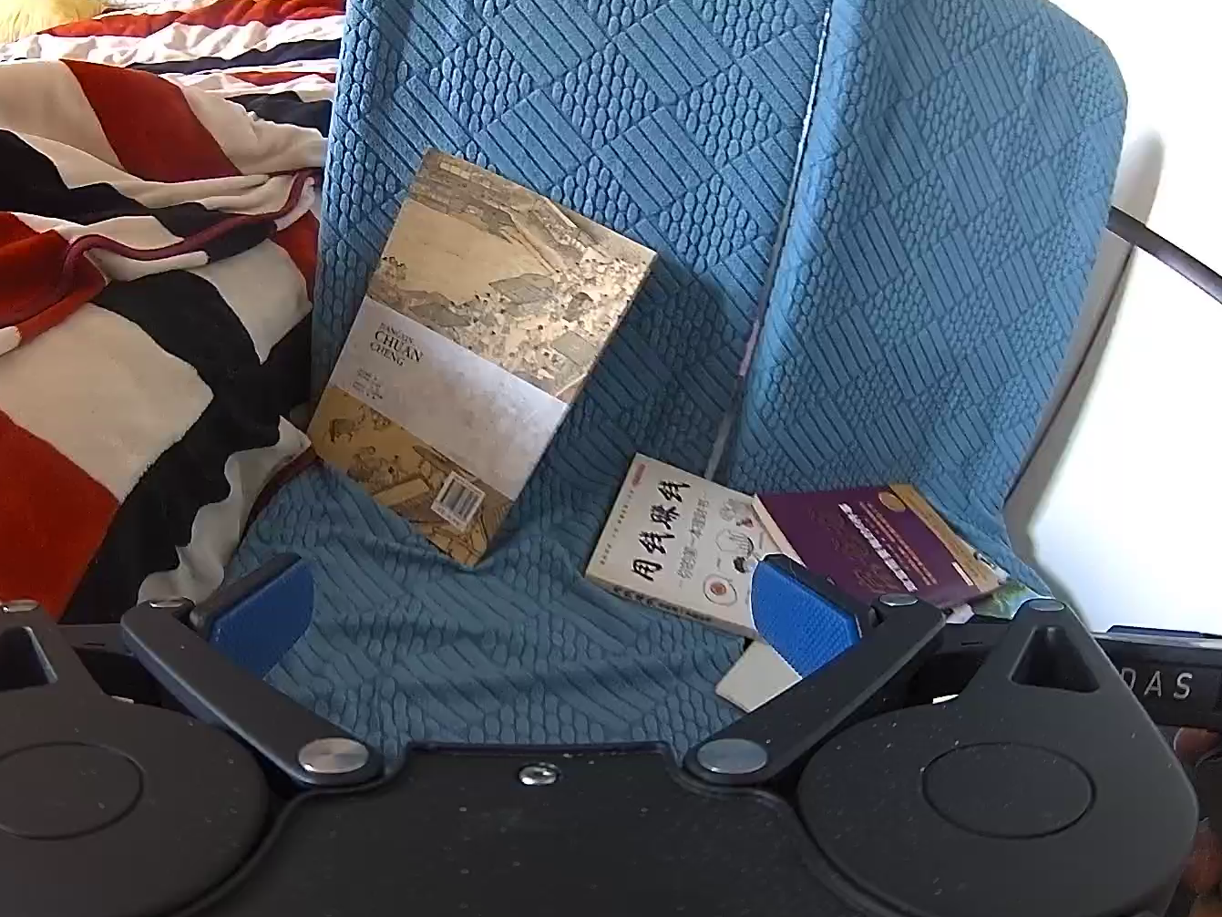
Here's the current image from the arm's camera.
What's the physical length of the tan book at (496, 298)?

27.4 centimetres.

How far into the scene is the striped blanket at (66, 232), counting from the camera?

36.4 centimetres.

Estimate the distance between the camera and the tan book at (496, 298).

52.8 centimetres.

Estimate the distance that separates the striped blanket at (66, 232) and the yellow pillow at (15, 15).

141.8 centimetres.

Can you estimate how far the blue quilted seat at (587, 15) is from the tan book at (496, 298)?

23.8 centimetres.

